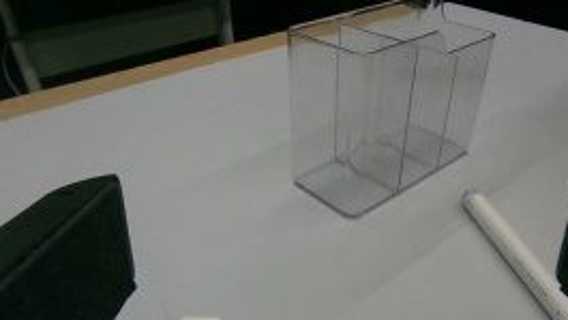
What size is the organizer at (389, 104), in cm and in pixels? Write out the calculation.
Actual span ≈ 12.8 cm
Opposite edges: (389, 3), (395, 197)
Span in the image = √((395 − 389)² + (197 − 3)²) = 194 px
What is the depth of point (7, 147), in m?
0.361
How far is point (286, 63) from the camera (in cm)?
49.9
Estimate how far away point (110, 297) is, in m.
0.085
